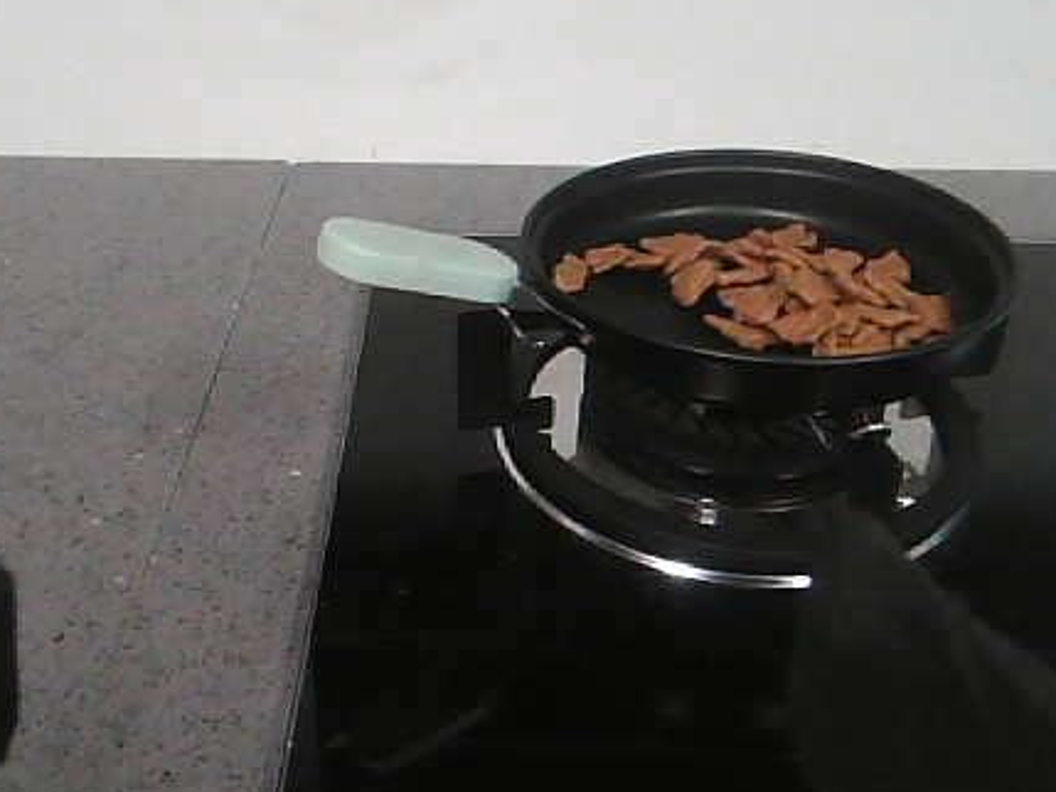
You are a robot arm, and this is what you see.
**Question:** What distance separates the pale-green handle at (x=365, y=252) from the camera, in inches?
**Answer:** 13.8 inches.

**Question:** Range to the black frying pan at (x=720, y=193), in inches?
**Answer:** 19.0 inches.

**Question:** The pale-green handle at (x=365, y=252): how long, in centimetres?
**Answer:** 6.3 centimetres.

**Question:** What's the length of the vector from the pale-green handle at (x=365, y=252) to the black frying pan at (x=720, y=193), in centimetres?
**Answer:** 19.2 centimetres.

